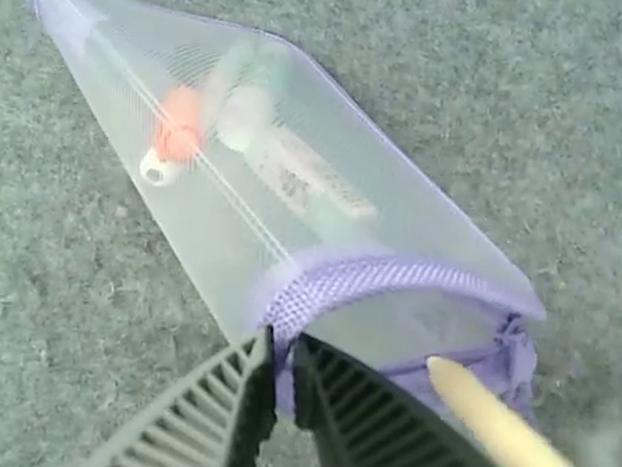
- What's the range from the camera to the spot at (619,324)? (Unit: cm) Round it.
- Maybe 35 cm.
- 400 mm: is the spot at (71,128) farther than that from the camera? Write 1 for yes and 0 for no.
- 0
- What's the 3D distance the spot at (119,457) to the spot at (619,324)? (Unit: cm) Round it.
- I'd say 33 cm.
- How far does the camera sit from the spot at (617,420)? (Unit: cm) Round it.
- It's 34 cm away.
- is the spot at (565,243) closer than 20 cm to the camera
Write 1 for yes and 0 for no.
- 0
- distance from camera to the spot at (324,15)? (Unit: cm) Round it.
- About 33 cm.
